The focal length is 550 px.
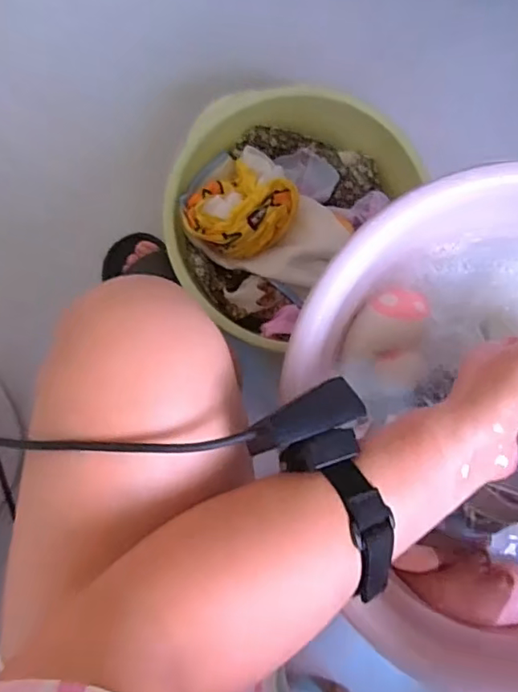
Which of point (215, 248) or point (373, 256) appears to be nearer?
point (373, 256)

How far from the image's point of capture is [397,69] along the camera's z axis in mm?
983

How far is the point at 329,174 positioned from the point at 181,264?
247mm

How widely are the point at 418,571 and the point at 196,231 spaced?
45.3 cm

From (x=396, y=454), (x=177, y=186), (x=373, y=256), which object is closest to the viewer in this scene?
(x=396, y=454)

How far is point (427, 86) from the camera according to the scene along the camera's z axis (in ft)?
3.21

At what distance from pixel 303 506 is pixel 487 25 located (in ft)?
3.08

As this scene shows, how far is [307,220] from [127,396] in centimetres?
49.2

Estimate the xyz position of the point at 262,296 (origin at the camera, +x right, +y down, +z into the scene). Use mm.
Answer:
(4, -65, 713)

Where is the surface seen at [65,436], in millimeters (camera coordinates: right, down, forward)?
(-102, 47, 296)

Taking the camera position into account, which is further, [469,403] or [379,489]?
[469,403]

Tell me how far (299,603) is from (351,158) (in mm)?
649

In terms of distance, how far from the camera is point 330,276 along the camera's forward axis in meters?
0.41

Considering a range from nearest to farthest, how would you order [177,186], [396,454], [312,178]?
[396,454]
[177,186]
[312,178]

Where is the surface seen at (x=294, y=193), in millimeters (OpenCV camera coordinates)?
(45, -195, 695)

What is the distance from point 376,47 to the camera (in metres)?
0.98

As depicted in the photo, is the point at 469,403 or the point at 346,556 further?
the point at 469,403

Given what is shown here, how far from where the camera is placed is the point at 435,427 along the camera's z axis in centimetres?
33.5

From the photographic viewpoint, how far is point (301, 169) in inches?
31.11

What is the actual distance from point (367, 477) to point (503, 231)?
0.29m

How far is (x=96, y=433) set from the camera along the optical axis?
11.58 inches

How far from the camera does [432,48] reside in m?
0.94

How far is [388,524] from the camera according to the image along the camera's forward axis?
0.30 metres
